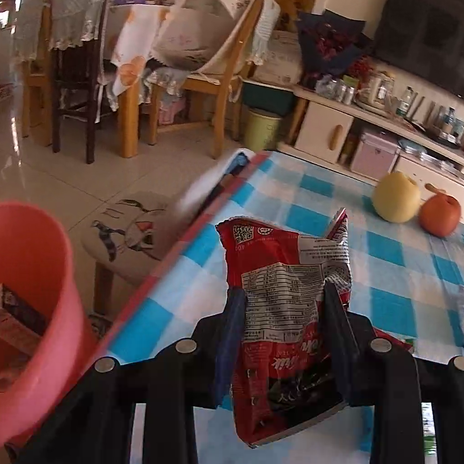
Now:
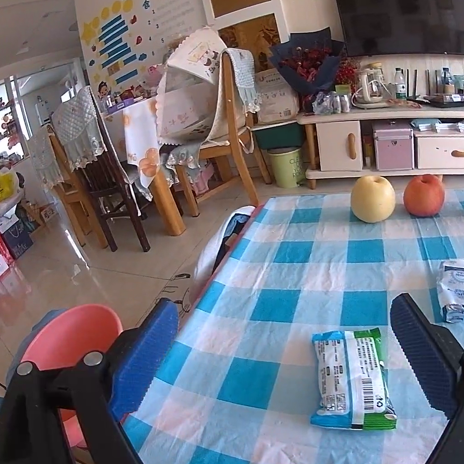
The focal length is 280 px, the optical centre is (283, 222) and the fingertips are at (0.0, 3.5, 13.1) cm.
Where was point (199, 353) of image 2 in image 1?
[182, 326]
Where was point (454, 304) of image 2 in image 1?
out of view
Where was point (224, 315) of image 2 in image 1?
[221, 276]
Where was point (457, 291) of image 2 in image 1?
out of view
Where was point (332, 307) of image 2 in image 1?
[361, 302]
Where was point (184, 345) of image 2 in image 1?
[162, 308]
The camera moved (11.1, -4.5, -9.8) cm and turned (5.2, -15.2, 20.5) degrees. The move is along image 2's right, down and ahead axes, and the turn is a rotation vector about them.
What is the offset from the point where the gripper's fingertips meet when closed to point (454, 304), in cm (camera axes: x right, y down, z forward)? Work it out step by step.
Match in image 1: out of view, so can't triangulate
Depth by eye ≈ 25.7 cm
Right of the camera ≈ 18.8 cm
Down from the camera ≈ 9.1 cm
From the fingertips = (right, down, depth) − fingertips = (18.8, 9.1, 25.7) − (0.0, 3.5, 13.1) = (18.8, 5.6, 12.6) cm
Would the fingertips close on that exact spot? no
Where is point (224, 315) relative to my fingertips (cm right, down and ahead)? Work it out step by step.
Match in image 1: (221, 276)
Lens distortion: small
Without the rotation = (221, 276) rotated by (-5.2, 15.2, -20.5) degrees = (322, 307)
Parallax in x = 322 − 224 = 98 px
Pixels from centre = 322 − 283 = 39 px
Depth = (focal length × move right − pixels from centre × move ahead) / parallax = (280 × 11.1 − 39 × (-9.8)) / 98 = (3108 − (-382.2)) / 98 = 3490.2 / 98 = 35.6 cm
Right of the camera ≈ -7.9 cm
Down from the camera ≈ 12.5 cm
From the fingertips = (right, down, depth) − fingertips = (-7.9, 12.5, 35.6) − (0.0, 3.5, 13.1) = (-7.9, 9.0, 22.5) cm
Would the fingertips close on that exact spot? no
